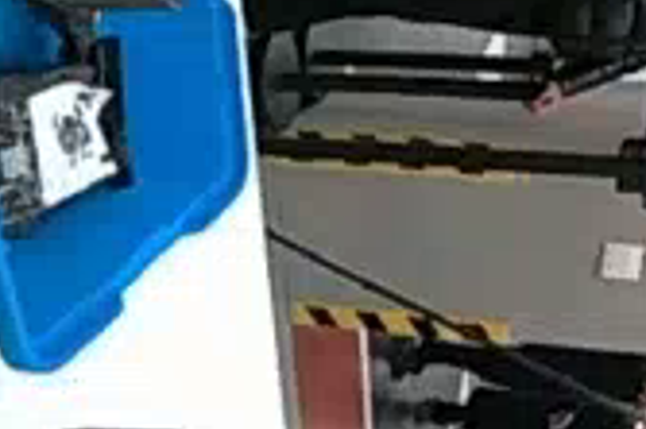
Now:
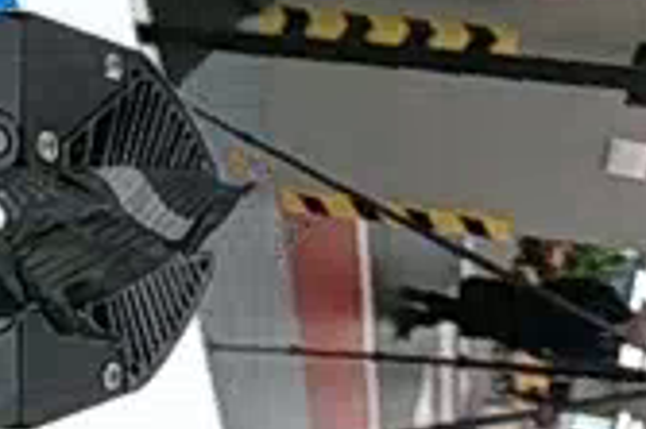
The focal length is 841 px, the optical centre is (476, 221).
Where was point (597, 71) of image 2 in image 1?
[589, 162]
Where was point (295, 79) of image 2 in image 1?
[307, 195]
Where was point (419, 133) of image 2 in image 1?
[423, 243]
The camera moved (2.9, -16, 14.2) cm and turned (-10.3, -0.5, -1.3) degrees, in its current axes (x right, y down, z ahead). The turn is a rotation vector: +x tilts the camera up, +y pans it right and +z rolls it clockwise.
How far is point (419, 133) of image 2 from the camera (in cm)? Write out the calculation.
Same point in image 1: (423, 243)
Lens distortion: small
Without the rotation = (423, 243) rotated by (10.3, 0.5, 1.3) degrees = (431, 90)
Parallax in y = 90 - 133 = -43 px
Pixels from centre = 90 - 221 = -131 px
Depth = (focal length * move down - pixels from centre * move ahead) / parallax = (841 * (-16) - (-131) * 14.2) / (-43) = (-13456 - (-1860.2)) / (-43) = -11595.8 / (-43) = 269.7 cm
